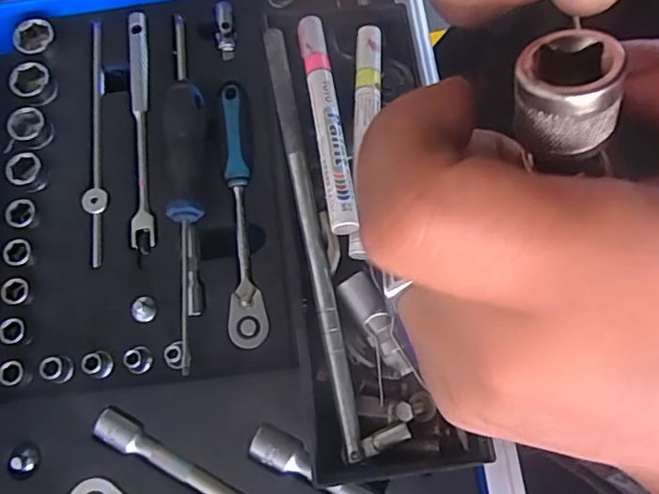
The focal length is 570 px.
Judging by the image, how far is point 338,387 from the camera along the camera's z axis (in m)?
0.303

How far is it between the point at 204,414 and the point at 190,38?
0.273 metres

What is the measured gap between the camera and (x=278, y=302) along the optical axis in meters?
0.365

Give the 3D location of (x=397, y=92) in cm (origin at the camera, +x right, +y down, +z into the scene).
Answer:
(4.2, -9.5, 34.8)

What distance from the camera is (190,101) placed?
1.260 ft

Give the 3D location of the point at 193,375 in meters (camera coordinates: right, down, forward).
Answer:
(-0.084, 0.079, 0.348)

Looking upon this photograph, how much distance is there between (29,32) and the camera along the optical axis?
422mm

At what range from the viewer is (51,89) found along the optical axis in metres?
0.413

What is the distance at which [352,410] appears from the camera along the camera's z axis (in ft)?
0.987

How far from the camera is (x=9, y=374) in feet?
1.142

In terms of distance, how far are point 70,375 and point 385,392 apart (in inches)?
7.82

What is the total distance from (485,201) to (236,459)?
0.291 meters

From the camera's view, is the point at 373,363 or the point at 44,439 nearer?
the point at 373,363

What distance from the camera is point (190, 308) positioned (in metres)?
0.364

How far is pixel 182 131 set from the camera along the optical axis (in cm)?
37.5

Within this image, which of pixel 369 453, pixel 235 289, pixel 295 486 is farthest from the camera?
pixel 235 289

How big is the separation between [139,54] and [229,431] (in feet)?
0.913

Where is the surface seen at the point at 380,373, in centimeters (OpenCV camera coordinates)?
(2.8, 7.0, 31.4)

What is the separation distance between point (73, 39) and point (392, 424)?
0.360m

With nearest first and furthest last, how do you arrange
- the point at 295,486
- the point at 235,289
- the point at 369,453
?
1. the point at 369,453
2. the point at 295,486
3. the point at 235,289

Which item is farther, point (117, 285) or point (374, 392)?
point (117, 285)

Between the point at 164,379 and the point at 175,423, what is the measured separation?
27 mm
